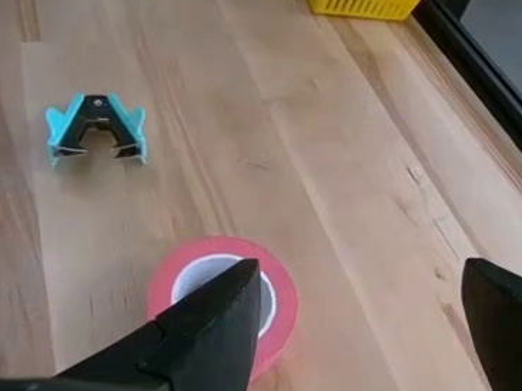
[request] Scanning the photo bottom row first and moving up, which gets encountered later, the teal staple remover at pixel (x=97, y=130) or the pink tape roll at pixel (x=273, y=266)? Answer in JSON.
[reply] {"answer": "the teal staple remover"}
[request] If the teal staple remover at pixel (x=97, y=130) were pushed toward the right edge of the photo, would it get horizontally farther from the pink tape roll at pixel (x=273, y=266)? Answer in JSON.
[reply] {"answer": "no"}
[request] Tracing a straight line with your finger from the teal staple remover at pixel (x=97, y=130) toward the pink tape roll at pixel (x=273, y=266), do you move left or right? Answer in JSON.
[reply] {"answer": "right"}
